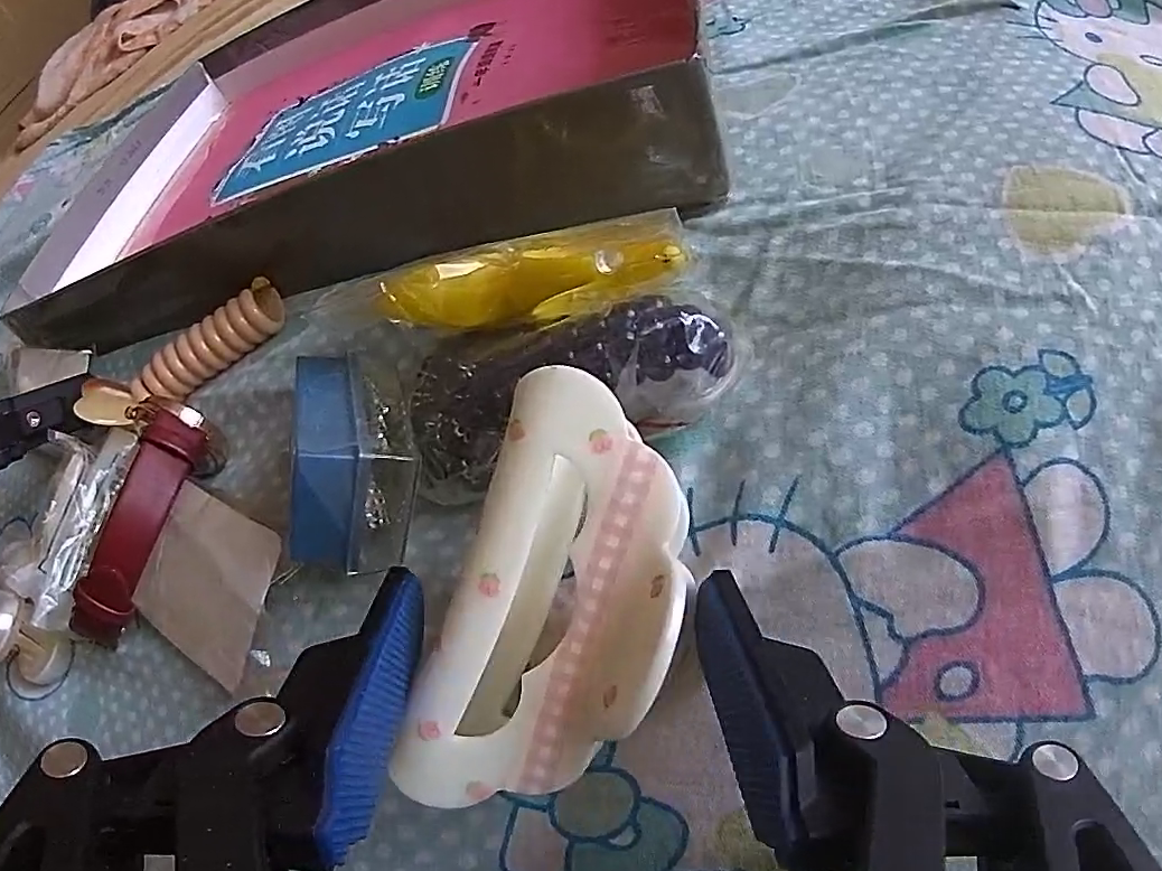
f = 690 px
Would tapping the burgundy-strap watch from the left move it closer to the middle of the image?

yes

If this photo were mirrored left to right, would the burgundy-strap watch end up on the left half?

no

